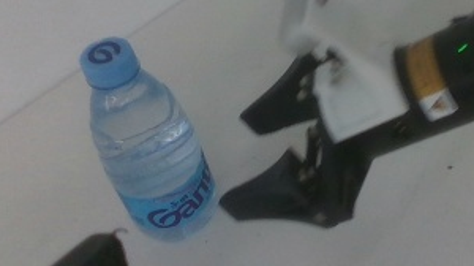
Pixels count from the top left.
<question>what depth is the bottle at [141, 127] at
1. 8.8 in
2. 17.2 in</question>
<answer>2. 17.2 in</answer>
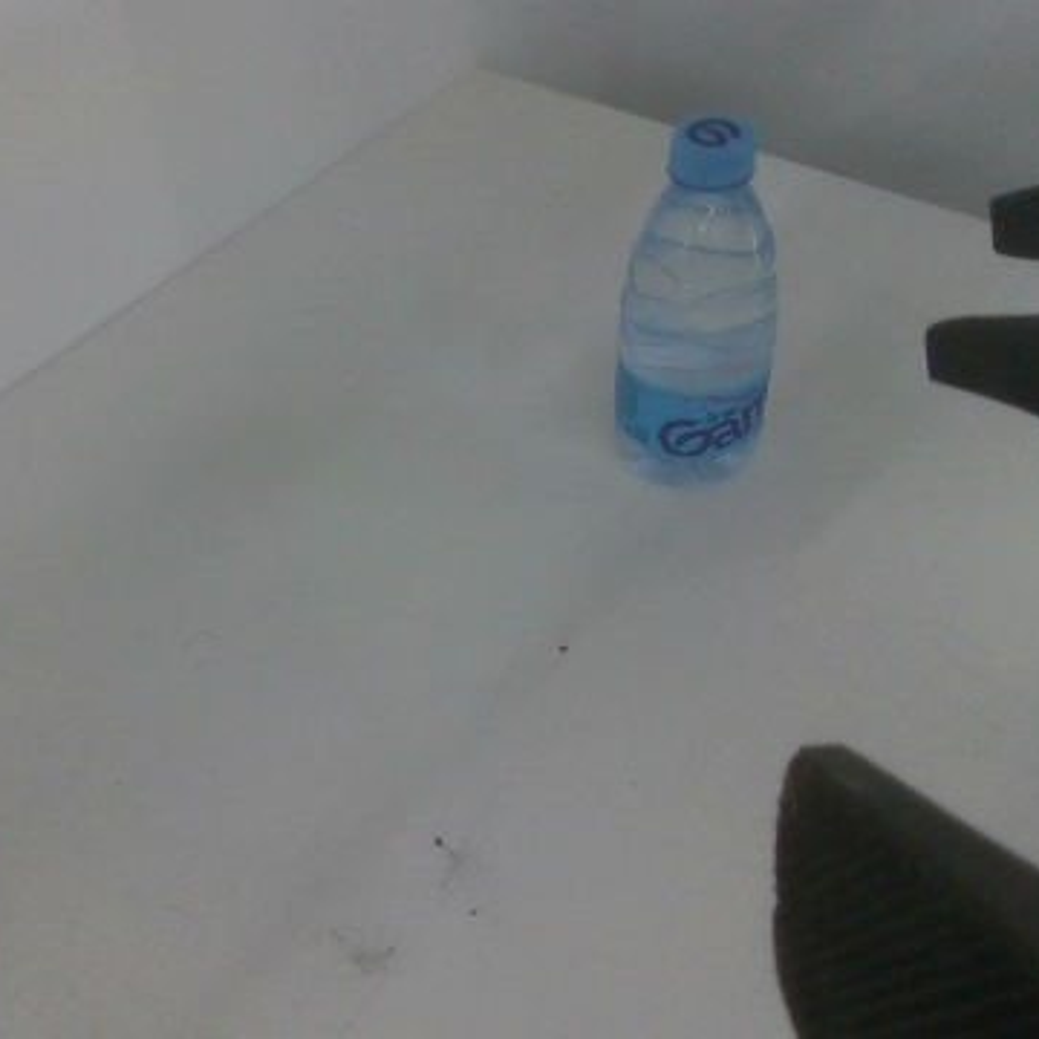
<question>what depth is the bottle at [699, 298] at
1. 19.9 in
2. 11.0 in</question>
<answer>1. 19.9 in</answer>
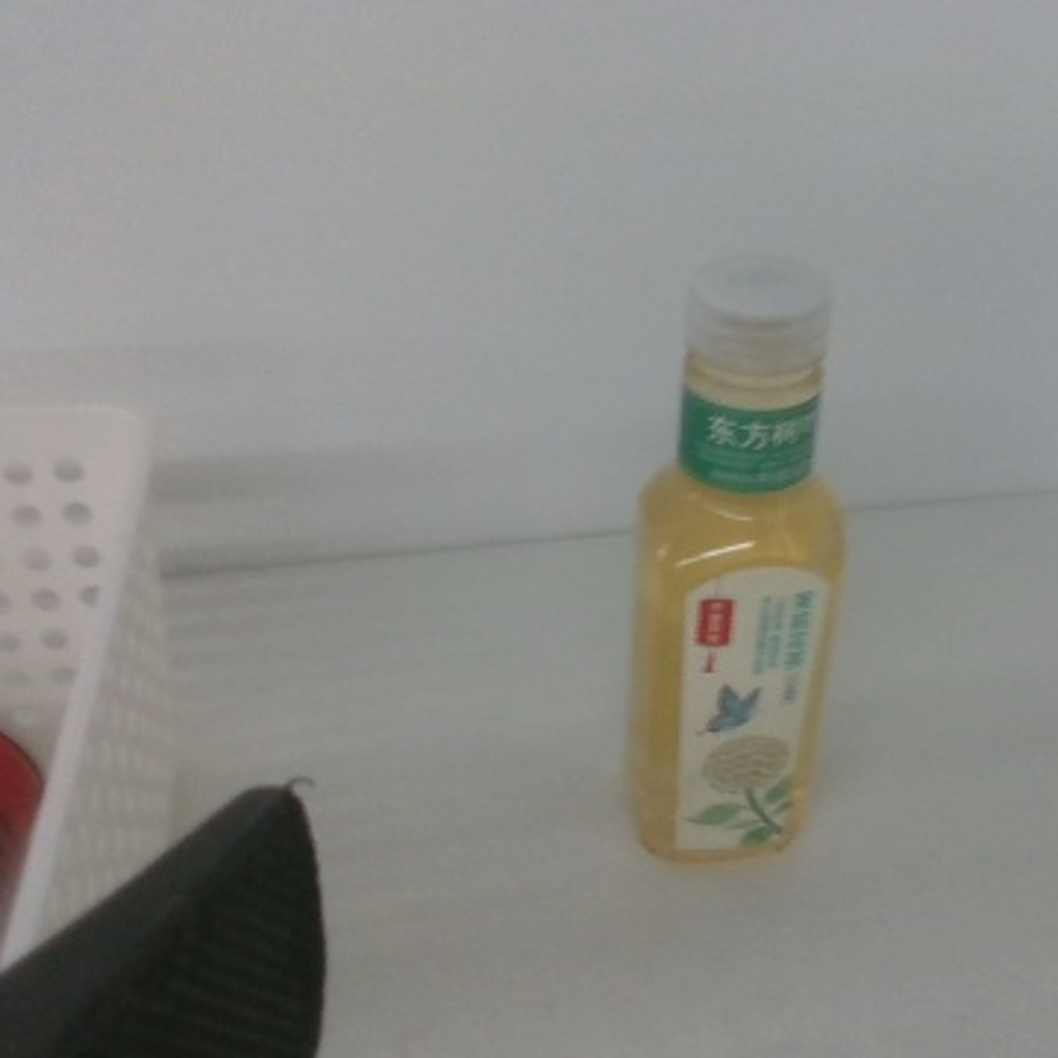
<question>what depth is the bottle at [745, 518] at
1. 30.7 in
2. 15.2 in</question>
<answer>2. 15.2 in</answer>
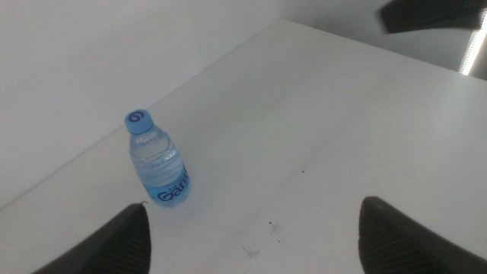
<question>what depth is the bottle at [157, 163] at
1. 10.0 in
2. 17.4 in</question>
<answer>2. 17.4 in</answer>
